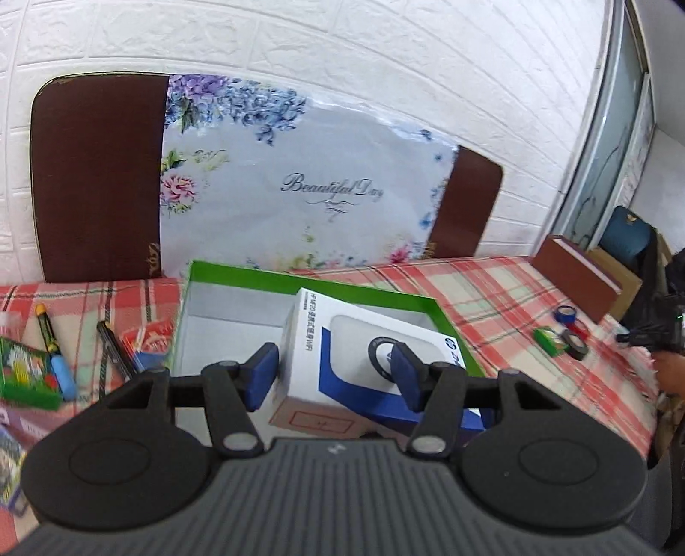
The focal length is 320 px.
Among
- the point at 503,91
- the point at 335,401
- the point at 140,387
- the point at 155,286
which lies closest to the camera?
the point at 140,387

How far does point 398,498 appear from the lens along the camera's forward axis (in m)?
0.045

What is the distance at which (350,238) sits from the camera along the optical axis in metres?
0.506

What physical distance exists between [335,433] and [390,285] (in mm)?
395

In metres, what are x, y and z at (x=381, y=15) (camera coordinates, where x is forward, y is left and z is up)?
(0.336, -0.066, 0.367)

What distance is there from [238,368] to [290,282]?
201mm

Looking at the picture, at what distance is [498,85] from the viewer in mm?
511

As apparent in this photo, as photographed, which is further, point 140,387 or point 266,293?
point 266,293

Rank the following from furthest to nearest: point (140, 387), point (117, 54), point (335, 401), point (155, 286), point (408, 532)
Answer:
point (155, 286) → point (117, 54) → point (335, 401) → point (140, 387) → point (408, 532)

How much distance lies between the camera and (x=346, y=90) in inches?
15.22

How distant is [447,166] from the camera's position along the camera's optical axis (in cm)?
53.2

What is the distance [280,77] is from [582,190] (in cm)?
122.7

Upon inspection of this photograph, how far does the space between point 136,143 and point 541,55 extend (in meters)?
0.857

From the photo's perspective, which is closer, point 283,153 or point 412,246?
point 283,153

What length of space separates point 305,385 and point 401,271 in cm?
45.7

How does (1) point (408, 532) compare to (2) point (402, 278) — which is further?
(2) point (402, 278)

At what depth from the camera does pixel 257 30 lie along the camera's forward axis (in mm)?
286

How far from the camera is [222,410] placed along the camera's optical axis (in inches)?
2.83

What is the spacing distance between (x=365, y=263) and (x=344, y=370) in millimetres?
423

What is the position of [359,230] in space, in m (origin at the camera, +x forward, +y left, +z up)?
(0.505, -0.040, 0.072)

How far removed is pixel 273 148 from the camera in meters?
0.363

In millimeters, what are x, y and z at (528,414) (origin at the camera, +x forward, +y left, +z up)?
(63, -48, -34)

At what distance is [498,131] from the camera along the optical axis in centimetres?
58.2
